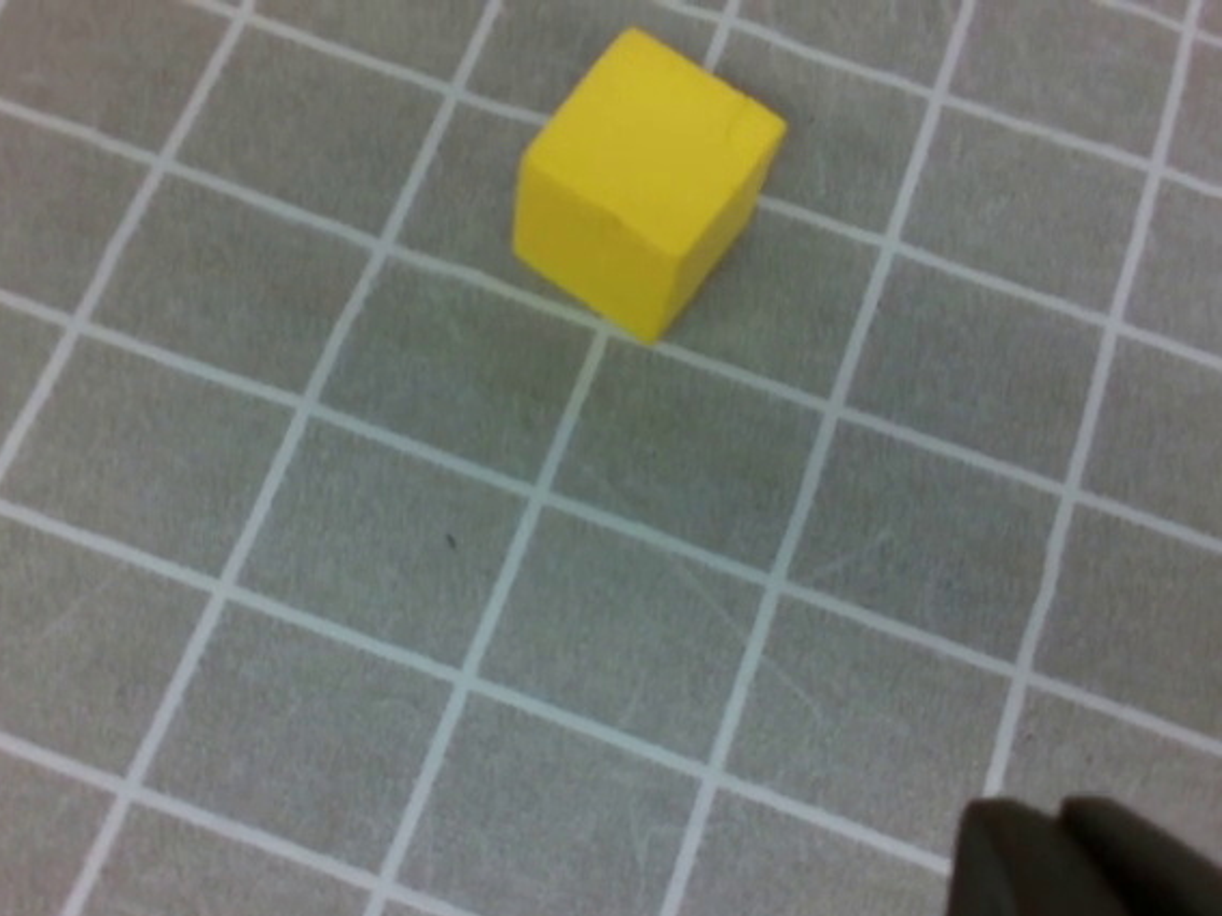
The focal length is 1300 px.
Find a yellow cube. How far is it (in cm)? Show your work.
Location: (645, 177)
Edges: (565, 292), (712, 77)
Size in pixels = sqrt((712 - 565)^2 + (292 - 77)^2) = 260 px
True size: about 4.9 cm
Depth = focal length * true size / size in pixels = 1300 * 4.9 / 260 = 24.5 cm
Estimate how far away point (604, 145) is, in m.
0.237
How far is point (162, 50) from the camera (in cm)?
27.9
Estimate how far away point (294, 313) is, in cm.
26.2
